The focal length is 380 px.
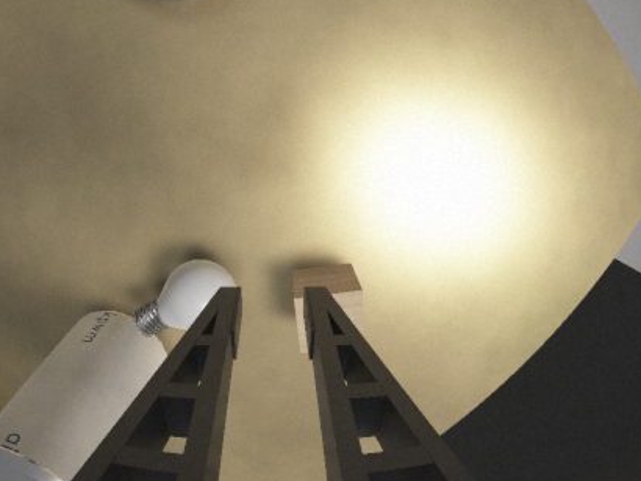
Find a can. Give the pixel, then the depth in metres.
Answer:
(64, 413), 0.122 metres

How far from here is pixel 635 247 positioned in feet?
4.39

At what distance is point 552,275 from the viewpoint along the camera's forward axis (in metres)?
0.23

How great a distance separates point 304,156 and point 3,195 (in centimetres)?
18.2

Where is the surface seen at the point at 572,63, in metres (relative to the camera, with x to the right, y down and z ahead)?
(0.157, -0.099, 0.180)

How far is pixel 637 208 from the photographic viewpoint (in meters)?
0.22

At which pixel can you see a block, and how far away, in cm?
[338, 285], 18.2 cm

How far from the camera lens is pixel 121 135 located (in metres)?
0.17

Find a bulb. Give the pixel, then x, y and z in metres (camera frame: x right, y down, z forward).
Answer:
[182, 297], at (-0.062, 0.027, 0.165)

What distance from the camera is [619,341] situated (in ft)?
1.37

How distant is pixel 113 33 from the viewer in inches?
5.94

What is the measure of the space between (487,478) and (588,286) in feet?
1.25

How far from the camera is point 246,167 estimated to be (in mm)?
182

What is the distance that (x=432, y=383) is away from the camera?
0.24m

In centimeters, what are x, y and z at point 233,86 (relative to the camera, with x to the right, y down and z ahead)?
(-4.1, -7.3, 16.8)
